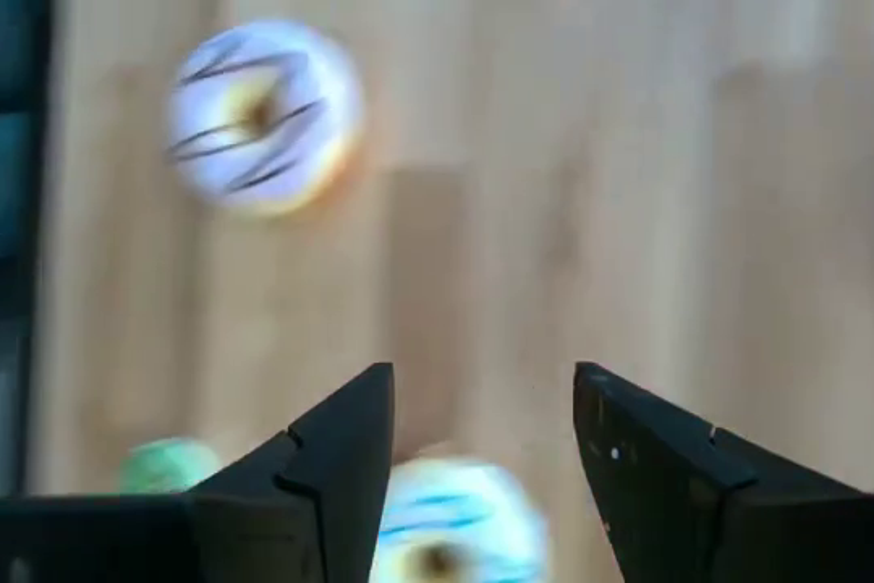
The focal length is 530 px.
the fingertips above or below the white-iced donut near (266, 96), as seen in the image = Below.
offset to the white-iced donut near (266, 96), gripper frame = Left: 3 in, up: 2 in, forward: 5 in.
